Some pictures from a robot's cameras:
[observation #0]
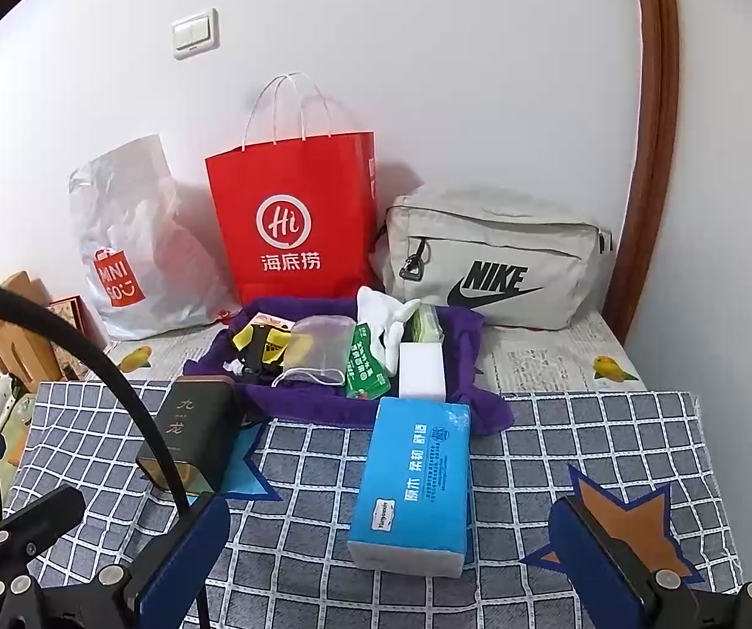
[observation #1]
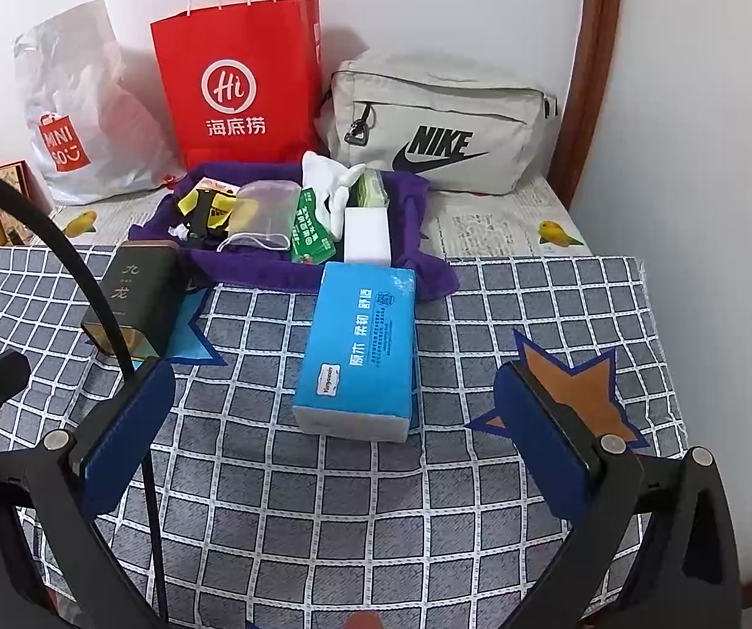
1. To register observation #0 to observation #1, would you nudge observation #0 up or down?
Up.
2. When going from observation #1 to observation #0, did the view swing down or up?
Up.
